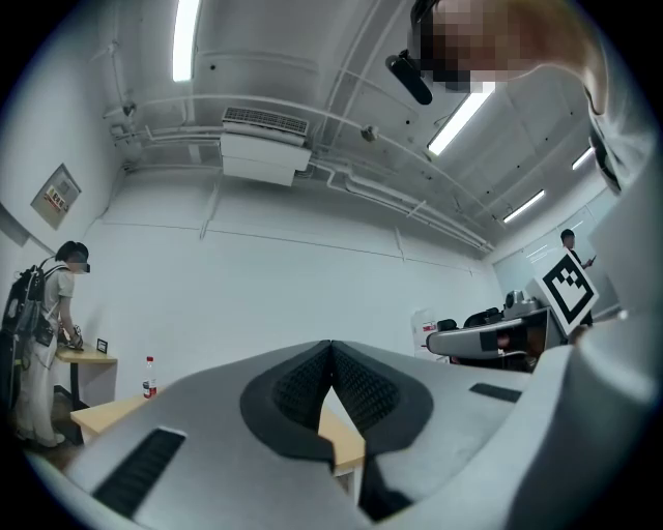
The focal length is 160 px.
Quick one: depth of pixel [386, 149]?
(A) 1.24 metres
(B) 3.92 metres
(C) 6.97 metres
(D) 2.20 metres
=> (D)
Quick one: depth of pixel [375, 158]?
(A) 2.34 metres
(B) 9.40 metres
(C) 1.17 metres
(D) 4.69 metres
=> (A)
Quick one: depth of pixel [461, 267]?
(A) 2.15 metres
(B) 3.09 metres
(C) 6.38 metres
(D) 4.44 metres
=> (B)
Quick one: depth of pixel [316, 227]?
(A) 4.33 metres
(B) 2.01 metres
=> (B)
